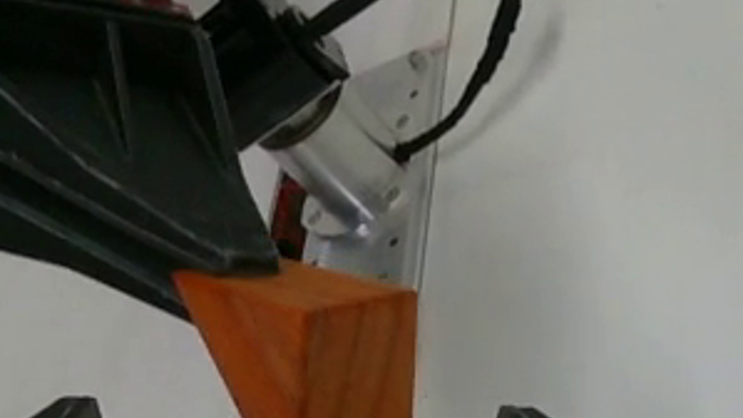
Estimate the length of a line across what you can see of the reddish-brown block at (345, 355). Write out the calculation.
Real size ≈ 3.7 cm
Opposite edges: (238, 410), (416, 320)
Apparent size = √((416 − 238)² + (410 − 320)²) = 199 px
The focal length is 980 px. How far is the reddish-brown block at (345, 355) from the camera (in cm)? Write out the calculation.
Depth = focal length × real size / apparent size = 980 × 3.7 / 199 = 18.2 cm
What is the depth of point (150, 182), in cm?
20.6
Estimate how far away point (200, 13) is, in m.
0.52
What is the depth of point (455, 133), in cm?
61.6
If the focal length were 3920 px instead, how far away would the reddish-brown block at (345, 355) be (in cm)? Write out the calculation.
Depth = focal length × real size / apparent size = 3920 × 3.7 / 199 = 72.9 cm
